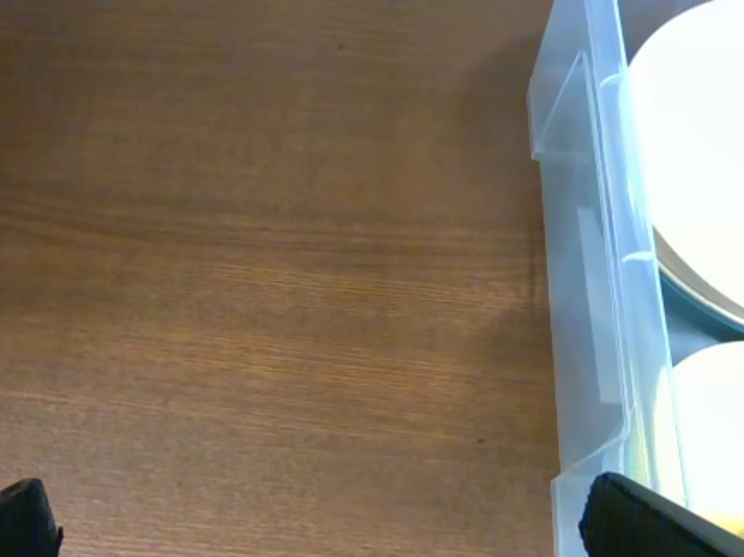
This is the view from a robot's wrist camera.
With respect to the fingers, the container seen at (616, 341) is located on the right.
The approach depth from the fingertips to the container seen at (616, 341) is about 4.1in.
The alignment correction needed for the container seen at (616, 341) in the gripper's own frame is 4.2in to the right and 1.0in down.
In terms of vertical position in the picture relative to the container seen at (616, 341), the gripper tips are further down.
